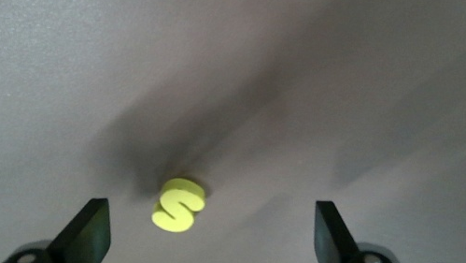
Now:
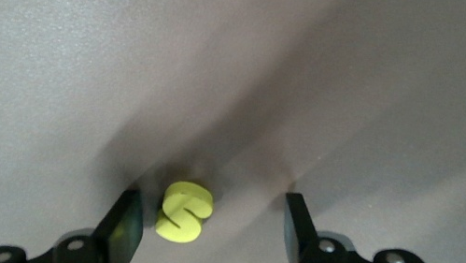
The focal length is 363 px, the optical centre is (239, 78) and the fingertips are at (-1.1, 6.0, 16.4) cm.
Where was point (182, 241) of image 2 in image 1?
[176, 231]
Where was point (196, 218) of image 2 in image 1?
[190, 211]
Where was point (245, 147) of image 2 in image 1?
[239, 145]
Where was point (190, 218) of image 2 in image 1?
[184, 211]
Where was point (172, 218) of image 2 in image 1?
[167, 210]
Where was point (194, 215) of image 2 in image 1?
[188, 208]
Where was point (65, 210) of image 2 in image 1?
[69, 198]
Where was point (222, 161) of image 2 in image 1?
[219, 157]
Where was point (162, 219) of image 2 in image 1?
[158, 210]
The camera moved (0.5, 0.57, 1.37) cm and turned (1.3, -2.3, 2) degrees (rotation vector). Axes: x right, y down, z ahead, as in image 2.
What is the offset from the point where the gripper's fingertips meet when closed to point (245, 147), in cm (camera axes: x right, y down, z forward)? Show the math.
Match in image 1: (239, 145)
Lens distortion: small, but the parallax is too slight for a reliable depth
Depth by eye ≈ 14.7 cm
Right of the camera = (x - centre x) × depth / focal length = (245 - 239) × 14.7 / 363 = 0.2 cm
Down from the camera = (y - centre y) × depth / focal length = (147 - 78) × 14.7 / 363 = 2.8 cm
Offset = (right, down, depth) - fingertips = (0.2, 2.8, 14.7) - (-1.1, 6.0, 16.4) = (1.3, -3.2, -1.7) cm
Between the fingers? no
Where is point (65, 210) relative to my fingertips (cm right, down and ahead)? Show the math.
Match in image 1: (69, 198)
Lens distortion: small
With the camera's turn undone = (69, 198) rotated by (-1.3, 2.3, -2) degrees = (90, 211)
Shift in x = 90 - 65 = 25 px
Pixels from centre = 90 - 239 = -149 px
Depth = (focal length × move right - pixels from centre × move ahead) / shift = (363 × 0.5 - (-149) × 1.37) / 25 = (181.5 - (-204.13)) / 25 = 385.63 / 25 = 15.4 cm
Right of the camera ≈ -7.5 cm
Down from the camera ≈ 5.7 cm
Offset = (right, down, depth) - fingertips = (-7.5, 5.7, 15.4) - (-1.1, 6.0, 16.4) = (-6.4, -0.3, -1.0) cm
Between the fingers? no
